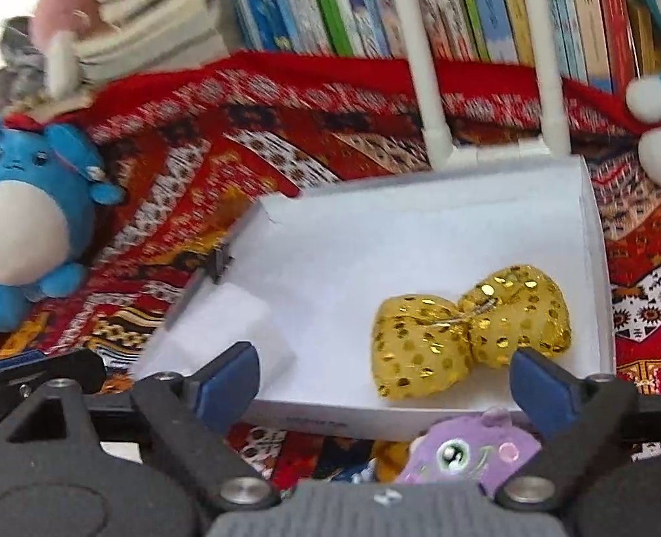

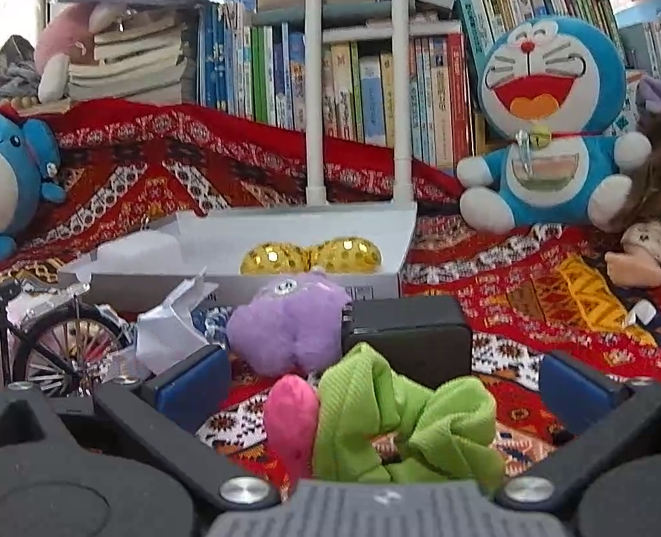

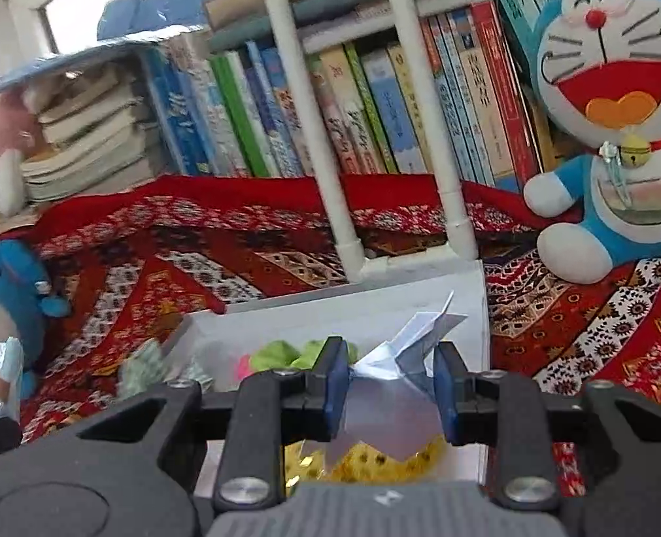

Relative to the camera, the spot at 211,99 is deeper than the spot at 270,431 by 375 mm.
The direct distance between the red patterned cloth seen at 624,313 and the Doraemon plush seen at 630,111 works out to 146 mm.
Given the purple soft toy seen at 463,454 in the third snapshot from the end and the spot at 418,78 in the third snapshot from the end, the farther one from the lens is the spot at 418,78 in the third snapshot from the end.
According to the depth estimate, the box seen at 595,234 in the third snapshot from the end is 269 mm from the camera.
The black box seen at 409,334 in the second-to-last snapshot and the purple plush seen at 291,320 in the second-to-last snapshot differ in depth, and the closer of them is the black box.
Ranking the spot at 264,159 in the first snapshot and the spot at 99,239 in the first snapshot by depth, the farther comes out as the spot at 99,239 in the first snapshot.
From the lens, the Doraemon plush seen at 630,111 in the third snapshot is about 274 mm away.
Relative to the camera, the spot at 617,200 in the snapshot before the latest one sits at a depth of 379 mm.
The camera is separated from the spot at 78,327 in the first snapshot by 461 mm.
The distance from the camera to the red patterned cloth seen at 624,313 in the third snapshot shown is 305 mm.
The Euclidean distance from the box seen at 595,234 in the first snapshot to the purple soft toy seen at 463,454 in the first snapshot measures 167 mm.
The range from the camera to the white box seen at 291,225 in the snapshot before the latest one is 548 mm.
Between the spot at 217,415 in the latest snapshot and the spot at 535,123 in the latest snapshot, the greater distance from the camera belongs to the spot at 535,123 in the latest snapshot.
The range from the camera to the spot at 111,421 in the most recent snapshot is 80 mm.
